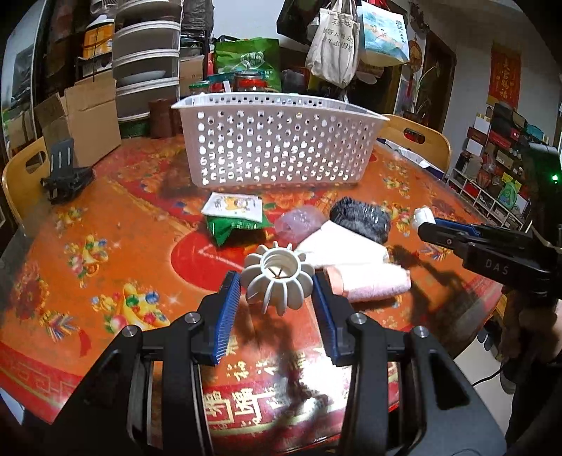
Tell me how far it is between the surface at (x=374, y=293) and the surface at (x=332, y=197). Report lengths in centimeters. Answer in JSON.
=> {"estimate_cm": 19.4}
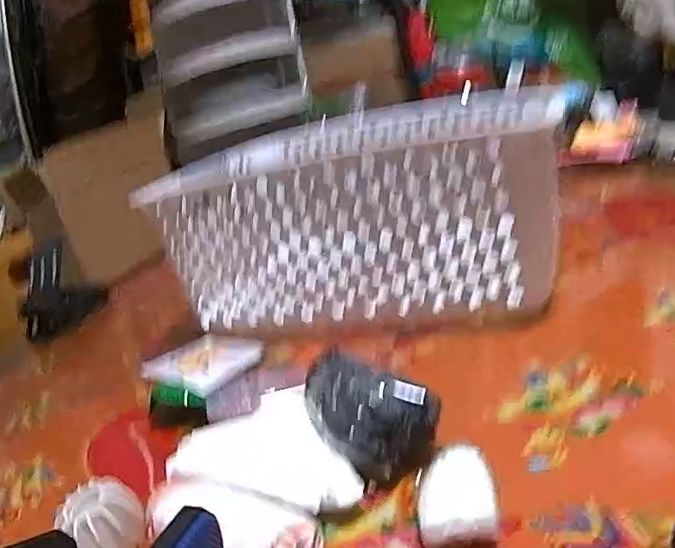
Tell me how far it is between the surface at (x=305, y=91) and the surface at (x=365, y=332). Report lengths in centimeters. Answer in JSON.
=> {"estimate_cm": 60.4}
